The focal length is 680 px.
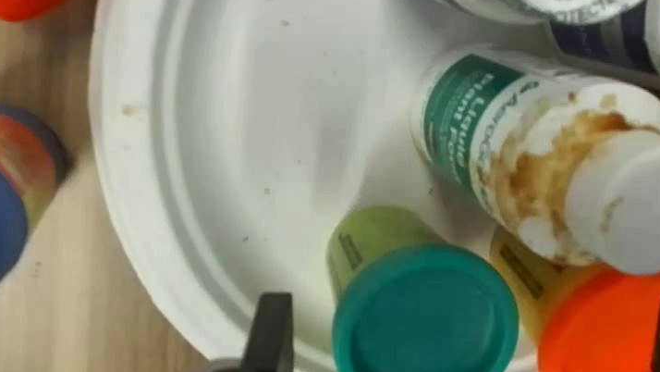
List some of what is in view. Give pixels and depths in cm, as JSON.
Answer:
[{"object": "teal-lidded jar", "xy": [424, 329], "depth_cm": 17.9}]

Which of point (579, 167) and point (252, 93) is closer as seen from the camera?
point (579, 167)

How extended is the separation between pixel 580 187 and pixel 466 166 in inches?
1.56

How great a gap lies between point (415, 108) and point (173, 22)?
7.5 centimetres

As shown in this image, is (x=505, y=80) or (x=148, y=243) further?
(x=148, y=243)

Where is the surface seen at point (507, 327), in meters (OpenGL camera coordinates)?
(0.048, -0.038, -0.180)

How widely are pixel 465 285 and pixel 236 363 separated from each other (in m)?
0.08

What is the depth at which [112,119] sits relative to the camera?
0.18 m

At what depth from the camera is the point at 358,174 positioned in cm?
21.6

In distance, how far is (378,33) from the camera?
0.20m

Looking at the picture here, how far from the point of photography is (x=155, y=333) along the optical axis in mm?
221

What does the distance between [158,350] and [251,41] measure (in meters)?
0.10

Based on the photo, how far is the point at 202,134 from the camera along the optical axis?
0.20 metres

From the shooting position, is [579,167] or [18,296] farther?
[18,296]

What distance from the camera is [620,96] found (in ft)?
0.46

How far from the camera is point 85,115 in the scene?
0.20m

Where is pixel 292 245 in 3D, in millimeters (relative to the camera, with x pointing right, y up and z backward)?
(-12, -19, -219)

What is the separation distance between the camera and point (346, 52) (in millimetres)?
203
